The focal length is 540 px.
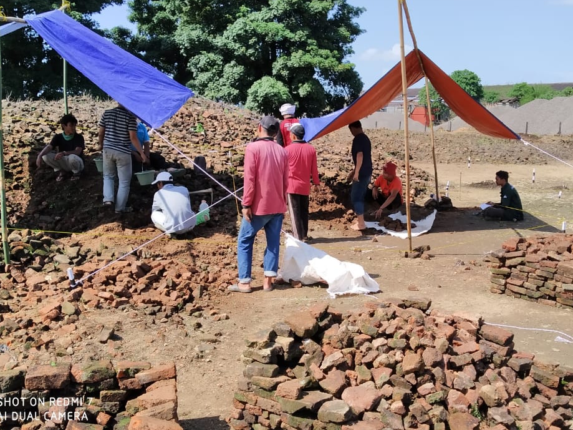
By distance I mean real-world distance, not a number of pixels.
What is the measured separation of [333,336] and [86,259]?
3.55 m

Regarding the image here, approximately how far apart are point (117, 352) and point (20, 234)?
2868mm

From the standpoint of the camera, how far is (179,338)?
15.2 ft

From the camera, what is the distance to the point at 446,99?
29.2 ft

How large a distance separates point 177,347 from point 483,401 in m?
2.45

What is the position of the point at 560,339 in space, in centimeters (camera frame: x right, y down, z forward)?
(236, 107, 449)

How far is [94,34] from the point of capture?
23.7 ft

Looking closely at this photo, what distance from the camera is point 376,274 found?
20.6ft

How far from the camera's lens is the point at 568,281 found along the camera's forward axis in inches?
201

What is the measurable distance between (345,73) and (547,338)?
15186 millimetres

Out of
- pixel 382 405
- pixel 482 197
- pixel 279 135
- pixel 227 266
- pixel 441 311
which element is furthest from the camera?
pixel 482 197

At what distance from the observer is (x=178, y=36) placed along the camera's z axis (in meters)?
19.1

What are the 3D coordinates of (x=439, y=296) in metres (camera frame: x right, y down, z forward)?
(1.61, 0.86, 5.58)

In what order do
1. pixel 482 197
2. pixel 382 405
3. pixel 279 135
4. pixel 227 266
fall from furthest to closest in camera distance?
pixel 482 197 > pixel 279 135 > pixel 227 266 > pixel 382 405

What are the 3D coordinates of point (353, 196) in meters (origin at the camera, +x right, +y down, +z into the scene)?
(1.03, -0.28, 8.24)

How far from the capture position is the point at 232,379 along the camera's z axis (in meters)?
4.04

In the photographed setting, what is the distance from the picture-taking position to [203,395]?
3.82 meters

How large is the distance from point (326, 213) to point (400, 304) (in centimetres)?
485

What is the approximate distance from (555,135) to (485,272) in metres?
25.2

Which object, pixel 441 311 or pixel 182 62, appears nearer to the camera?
pixel 441 311

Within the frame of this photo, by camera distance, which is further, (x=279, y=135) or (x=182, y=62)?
(x=182, y=62)

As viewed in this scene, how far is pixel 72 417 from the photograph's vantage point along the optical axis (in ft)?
10.5
